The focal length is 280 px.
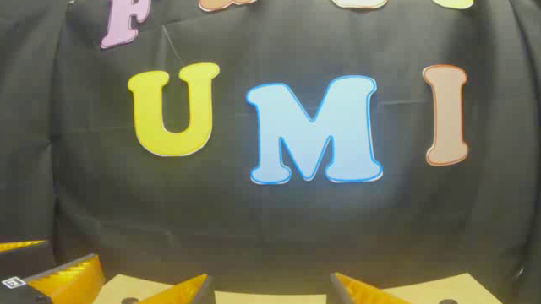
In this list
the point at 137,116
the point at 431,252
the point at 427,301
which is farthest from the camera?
the point at 137,116

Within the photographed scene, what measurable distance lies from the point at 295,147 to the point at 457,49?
63.0 cm

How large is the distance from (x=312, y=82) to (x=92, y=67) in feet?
2.568

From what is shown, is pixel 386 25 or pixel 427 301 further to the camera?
pixel 386 25

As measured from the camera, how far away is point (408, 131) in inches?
25.73

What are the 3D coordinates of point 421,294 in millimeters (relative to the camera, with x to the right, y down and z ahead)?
(411, 444, 561)

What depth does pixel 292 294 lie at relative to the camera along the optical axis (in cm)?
69.2

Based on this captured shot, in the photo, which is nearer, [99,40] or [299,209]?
[299,209]

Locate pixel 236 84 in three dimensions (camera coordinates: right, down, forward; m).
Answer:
(-0.097, -0.218, 0.739)

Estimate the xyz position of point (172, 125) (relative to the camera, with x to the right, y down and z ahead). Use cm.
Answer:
(-28.8, -8.9, 75.9)

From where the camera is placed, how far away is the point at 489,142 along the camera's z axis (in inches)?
24.67

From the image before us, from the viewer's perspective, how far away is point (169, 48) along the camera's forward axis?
77.5cm

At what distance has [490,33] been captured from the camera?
2.041ft

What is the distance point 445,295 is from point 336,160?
1.773 feet

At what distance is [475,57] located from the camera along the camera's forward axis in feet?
2.076

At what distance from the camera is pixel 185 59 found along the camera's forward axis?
766 mm

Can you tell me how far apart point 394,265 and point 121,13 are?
135.7cm

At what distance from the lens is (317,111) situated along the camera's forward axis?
69.4 centimetres

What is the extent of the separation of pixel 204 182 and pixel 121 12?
81.8cm

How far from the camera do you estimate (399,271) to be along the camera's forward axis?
65.7 cm

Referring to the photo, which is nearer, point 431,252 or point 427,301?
point 427,301

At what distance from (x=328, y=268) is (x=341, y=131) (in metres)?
0.428

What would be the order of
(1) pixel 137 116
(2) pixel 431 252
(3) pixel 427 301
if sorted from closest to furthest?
(3) pixel 427 301 → (2) pixel 431 252 → (1) pixel 137 116
